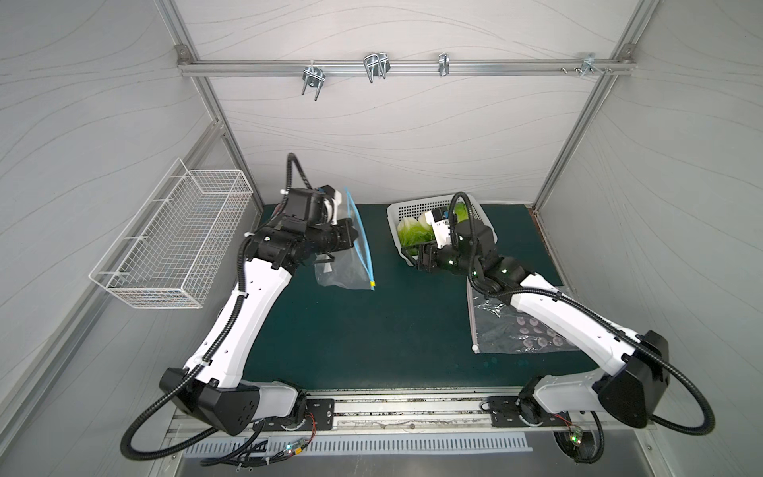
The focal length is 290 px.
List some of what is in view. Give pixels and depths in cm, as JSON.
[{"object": "aluminium base rail", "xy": [384, 408], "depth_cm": 76.5}]
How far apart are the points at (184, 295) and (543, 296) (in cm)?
66.0
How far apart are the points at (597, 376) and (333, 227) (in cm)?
56.6
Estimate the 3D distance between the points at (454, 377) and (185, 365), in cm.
66.7
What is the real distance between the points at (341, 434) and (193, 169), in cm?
79.2
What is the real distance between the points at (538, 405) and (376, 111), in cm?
91.3
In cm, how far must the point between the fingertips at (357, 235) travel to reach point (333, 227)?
10.8
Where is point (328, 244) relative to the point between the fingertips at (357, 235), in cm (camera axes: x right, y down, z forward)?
-4.4, 1.7, -12.8
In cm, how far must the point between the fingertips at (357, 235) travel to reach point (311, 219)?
19.9
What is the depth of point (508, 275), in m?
0.544
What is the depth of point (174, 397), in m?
0.379
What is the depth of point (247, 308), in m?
0.430
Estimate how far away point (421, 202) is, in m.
1.114
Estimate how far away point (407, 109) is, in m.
0.935
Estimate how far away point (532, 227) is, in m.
1.187
